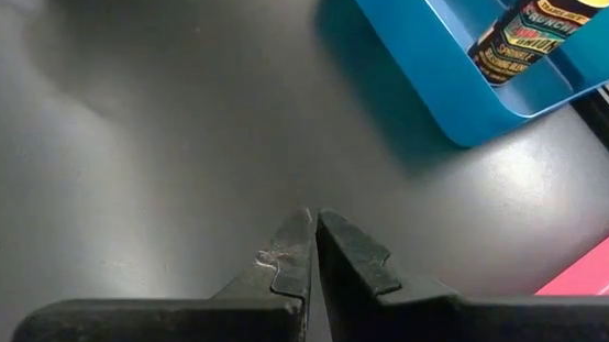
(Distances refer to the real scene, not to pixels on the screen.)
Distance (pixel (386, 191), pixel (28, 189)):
0.25 m.
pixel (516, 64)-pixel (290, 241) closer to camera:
Pixel (290, 241).
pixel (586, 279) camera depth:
0.25 m.
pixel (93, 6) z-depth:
0.28 m.
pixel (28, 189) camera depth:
0.22 m.
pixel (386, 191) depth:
0.28 m.
